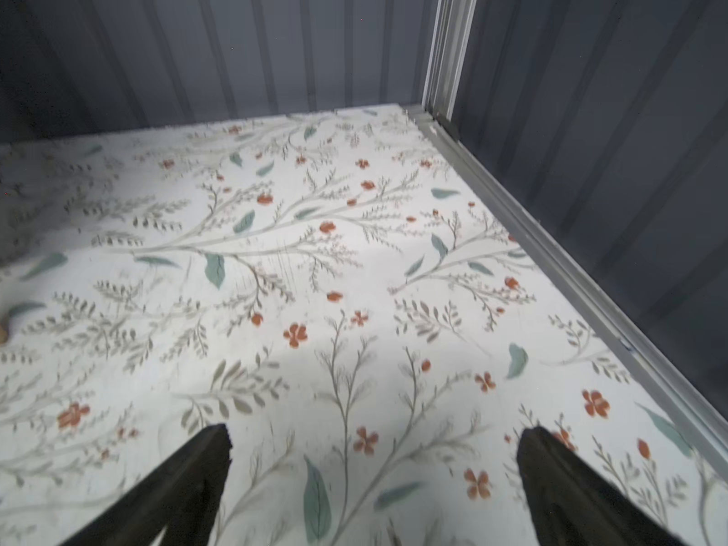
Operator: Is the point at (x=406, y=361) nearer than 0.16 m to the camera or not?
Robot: nope
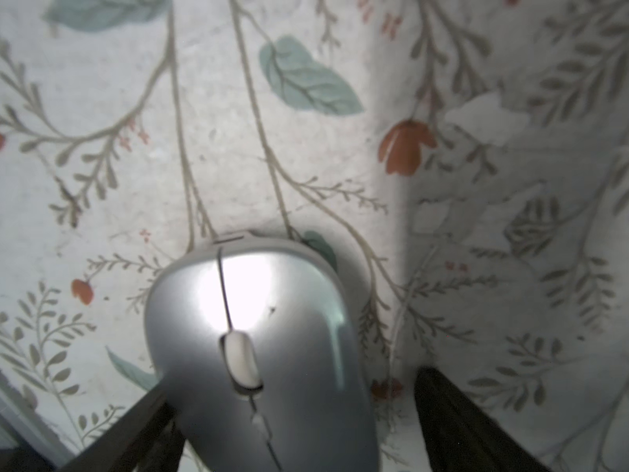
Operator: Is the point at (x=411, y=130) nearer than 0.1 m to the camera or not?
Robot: yep
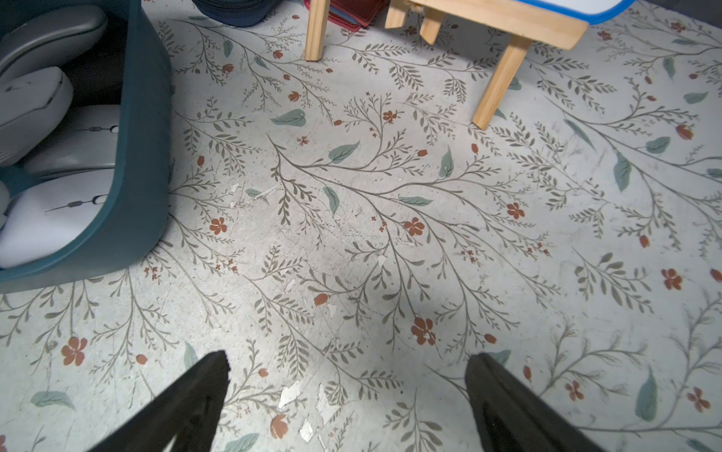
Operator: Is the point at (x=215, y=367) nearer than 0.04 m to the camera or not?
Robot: nope
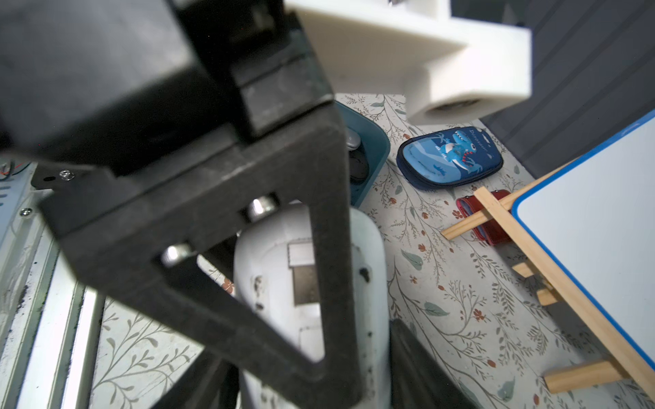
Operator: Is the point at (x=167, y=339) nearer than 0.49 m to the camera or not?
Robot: yep
